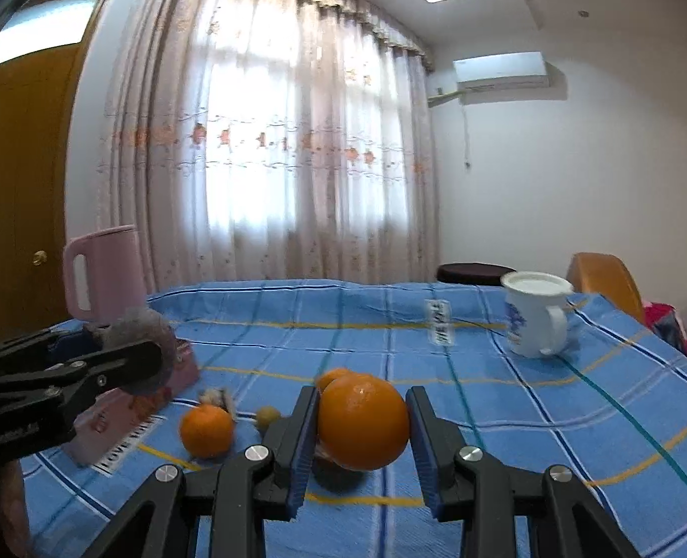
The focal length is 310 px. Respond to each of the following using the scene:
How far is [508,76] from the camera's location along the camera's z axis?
1.80 meters

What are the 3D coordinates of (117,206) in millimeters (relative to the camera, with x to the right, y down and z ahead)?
(-849, -299, 903)

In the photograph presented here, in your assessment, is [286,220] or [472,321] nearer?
[472,321]

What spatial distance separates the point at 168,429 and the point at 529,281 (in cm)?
45.5

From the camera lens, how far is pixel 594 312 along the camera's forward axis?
0.34m

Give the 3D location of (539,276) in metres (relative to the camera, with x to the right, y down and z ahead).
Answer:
(0.276, -0.011, 0.373)

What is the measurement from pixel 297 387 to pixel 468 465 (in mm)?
266

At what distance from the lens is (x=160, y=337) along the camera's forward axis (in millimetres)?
141

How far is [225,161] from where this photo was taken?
4.128 feet

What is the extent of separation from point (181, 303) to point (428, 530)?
610 mm

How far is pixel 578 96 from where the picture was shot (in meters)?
1.56

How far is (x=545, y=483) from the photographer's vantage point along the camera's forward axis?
53mm

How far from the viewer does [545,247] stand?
6.623 ft

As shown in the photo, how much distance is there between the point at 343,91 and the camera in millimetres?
1653

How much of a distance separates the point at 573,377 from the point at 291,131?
162.7 cm

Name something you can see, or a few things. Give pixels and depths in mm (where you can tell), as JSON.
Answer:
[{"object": "small yellowish fruit", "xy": [268, 416]}, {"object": "pink box", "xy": [122, 421], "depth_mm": 212}]

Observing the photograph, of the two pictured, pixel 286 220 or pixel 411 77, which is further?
pixel 411 77

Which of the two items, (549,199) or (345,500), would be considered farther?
(549,199)
